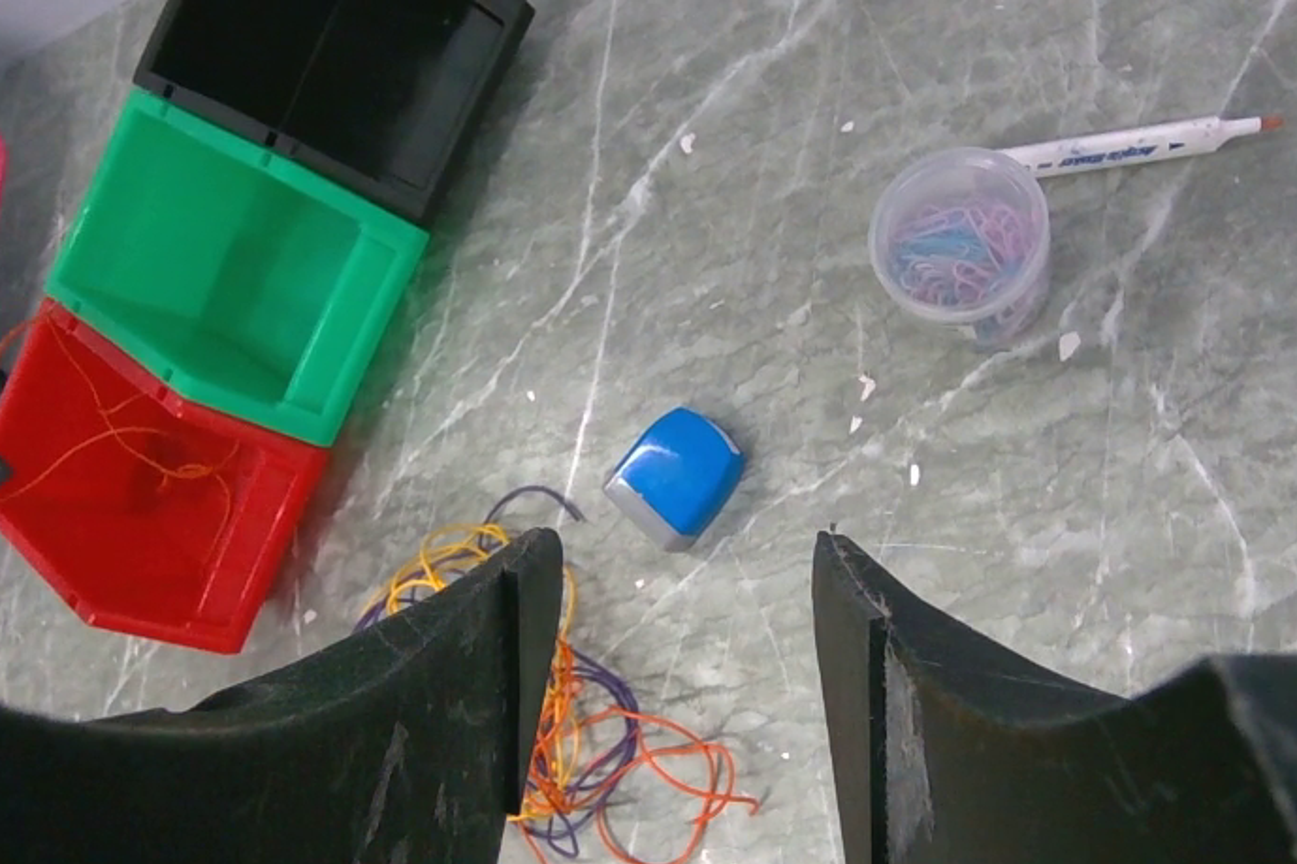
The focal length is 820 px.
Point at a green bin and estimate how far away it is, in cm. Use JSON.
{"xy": [234, 268], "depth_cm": 49.4}
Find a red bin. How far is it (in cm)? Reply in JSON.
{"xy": [151, 499], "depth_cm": 49.9}
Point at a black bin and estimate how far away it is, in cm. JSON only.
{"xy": [351, 83], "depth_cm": 47.4}
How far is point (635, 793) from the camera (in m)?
0.353
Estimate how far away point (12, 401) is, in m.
0.437
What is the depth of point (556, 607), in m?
0.152
